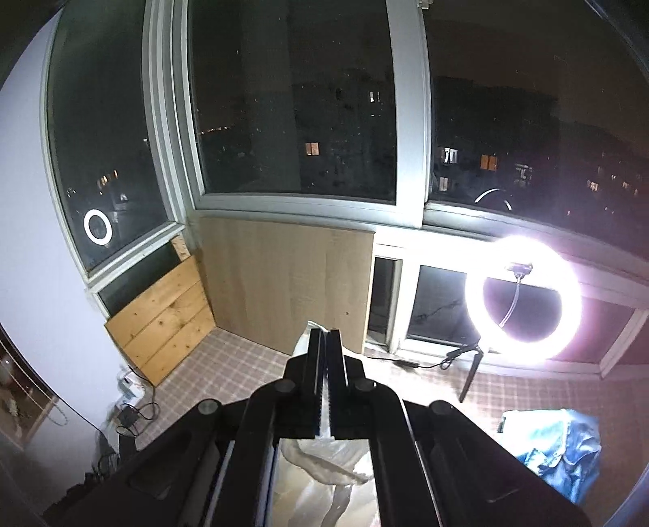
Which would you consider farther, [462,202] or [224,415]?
[462,202]

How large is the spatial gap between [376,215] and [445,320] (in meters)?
0.45

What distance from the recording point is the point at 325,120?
1.544ft

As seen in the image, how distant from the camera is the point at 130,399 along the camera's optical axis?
0.56 m

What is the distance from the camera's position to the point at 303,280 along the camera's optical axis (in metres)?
0.67

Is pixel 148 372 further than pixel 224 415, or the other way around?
pixel 148 372

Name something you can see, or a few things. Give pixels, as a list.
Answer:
- dark windows (291, 101)
- ring light (523, 300)

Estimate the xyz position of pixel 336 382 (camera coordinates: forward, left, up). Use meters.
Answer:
(0.083, -0.005, -0.040)

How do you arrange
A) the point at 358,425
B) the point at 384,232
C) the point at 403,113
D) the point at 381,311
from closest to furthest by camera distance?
1. the point at 358,425
2. the point at 403,113
3. the point at 384,232
4. the point at 381,311

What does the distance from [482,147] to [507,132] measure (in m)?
0.07

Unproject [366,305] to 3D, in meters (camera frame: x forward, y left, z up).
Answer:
(0.617, -0.108, -0.088)

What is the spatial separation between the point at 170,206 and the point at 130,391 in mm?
660

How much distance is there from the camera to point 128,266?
61.6 centimetres

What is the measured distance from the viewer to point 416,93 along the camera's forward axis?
0.35 meters

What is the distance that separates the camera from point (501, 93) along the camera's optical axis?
304 millimetres

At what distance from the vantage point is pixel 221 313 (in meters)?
0.86

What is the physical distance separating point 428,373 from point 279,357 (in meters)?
0.47

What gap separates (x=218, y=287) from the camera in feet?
2.69
